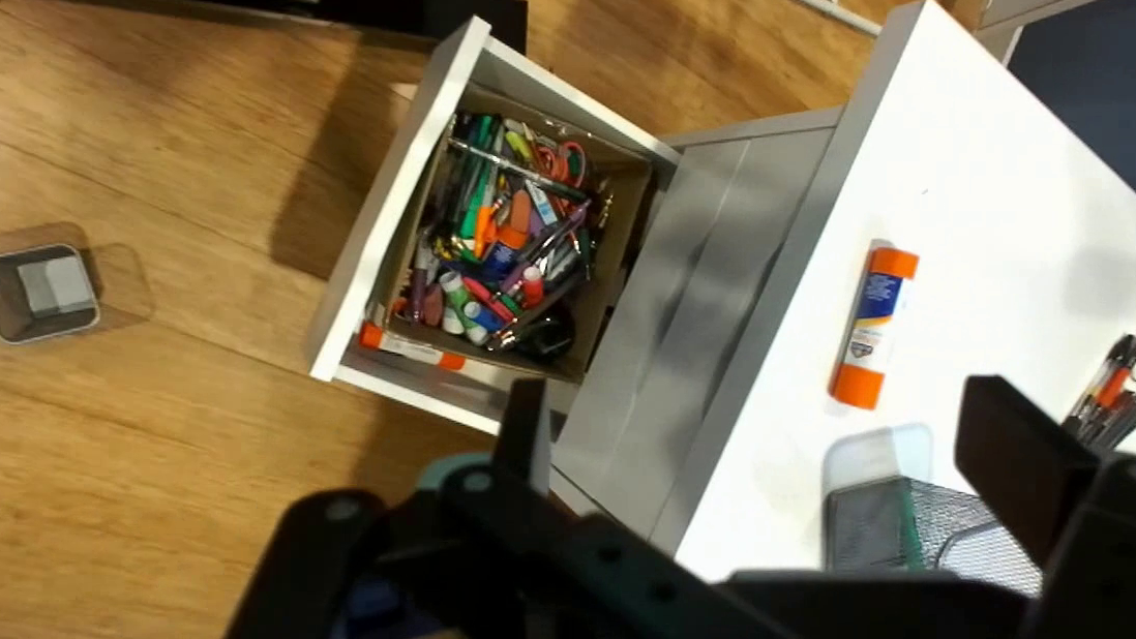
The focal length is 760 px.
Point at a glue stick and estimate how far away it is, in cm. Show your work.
Location: (874, 328)
Edge pixels: (850, 405), (895, 248)
Size in pixels = sqrt((895 - 850)**2 + (405 - 248)**2) = 163 px
True size ~ 10.9 cm
Depth = focal length * true size / size in pixels = 760 * 10.9 / 163 = 50.8 cm
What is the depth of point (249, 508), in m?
1.080
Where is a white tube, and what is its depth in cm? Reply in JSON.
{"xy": [414, 348], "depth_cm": 71.3}
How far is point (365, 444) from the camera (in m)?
1.135
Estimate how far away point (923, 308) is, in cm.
53.8
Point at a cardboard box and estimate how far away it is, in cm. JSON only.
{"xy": [613, 257], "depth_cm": 79.2}
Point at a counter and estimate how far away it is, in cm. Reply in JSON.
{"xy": [1019, 247], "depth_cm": 57.3}
